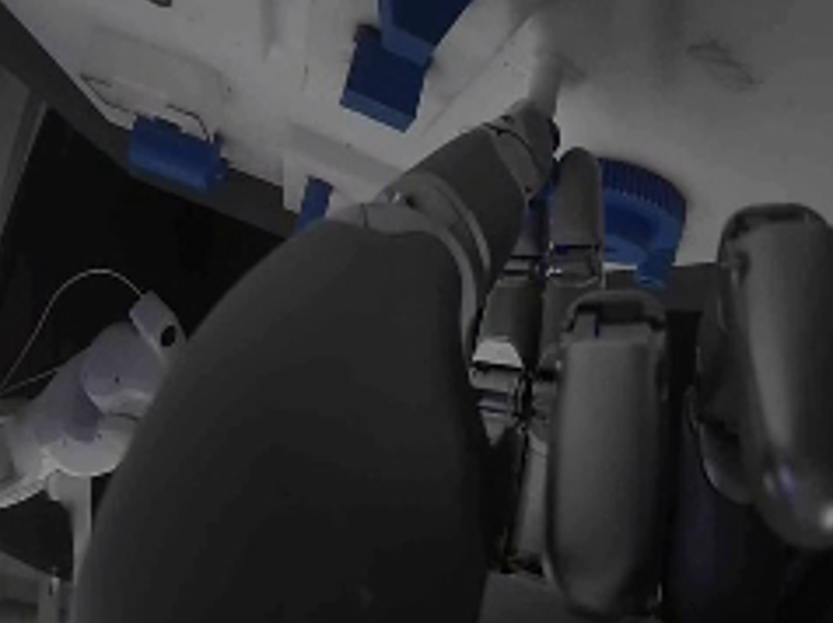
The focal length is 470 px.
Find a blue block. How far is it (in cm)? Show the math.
Location: (383, 85)
Edges: (352, 70), (423, 88)
Span in pixels = √((423 − 352)² + (88 − 70)²) = 73 px
Real span ≈ 1.9 cm
Distance = focal length × real span / span in pixels = 470 × 1.9 / 73 = 12.2 cm
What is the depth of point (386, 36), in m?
0.091
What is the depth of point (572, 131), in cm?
14.8
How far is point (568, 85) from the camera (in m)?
0.127
